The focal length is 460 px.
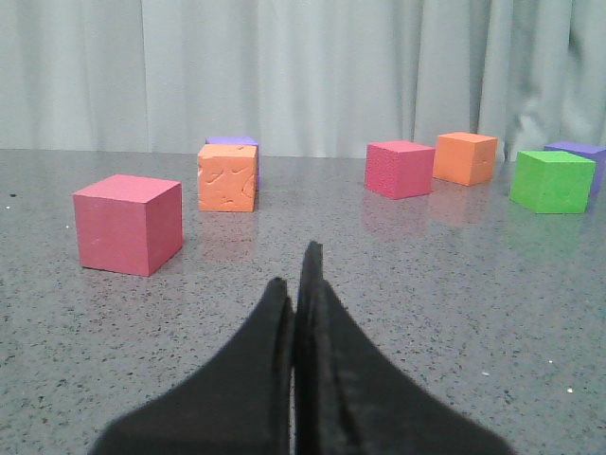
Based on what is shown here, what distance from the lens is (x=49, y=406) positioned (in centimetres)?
23.3

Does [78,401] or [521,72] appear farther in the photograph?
[521,72]

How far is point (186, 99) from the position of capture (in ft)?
2.501

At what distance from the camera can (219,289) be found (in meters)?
0.348

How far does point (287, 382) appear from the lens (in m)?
0.094

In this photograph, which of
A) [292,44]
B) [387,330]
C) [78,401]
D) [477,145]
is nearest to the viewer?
[78,401]

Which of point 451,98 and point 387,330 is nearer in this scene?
point 387,330

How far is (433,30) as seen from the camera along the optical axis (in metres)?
0.721

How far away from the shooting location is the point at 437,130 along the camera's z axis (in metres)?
0.781

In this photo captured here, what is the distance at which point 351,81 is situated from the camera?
759 mm

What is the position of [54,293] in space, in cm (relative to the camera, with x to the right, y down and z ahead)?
(-17.9, 6.2, 33.6)

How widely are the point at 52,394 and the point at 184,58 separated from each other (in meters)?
0.605

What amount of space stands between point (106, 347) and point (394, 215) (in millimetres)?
333

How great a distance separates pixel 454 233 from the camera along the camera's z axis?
1.546 ft

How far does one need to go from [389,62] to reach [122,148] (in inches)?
18.27

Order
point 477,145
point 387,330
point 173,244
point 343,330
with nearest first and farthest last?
point 343,330
point 387,330
point 173,244
point 477,145

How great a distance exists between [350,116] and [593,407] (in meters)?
0.596

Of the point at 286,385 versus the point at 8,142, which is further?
the point at 8,142

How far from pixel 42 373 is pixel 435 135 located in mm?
674

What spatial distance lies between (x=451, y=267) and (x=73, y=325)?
11.45 inches

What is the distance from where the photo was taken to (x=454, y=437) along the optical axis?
0.057 meters

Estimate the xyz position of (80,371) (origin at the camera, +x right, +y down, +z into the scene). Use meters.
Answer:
(-0.123, 0.091, 0.259)

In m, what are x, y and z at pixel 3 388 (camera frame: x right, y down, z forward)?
(-0.157, 0.095, 0.244)
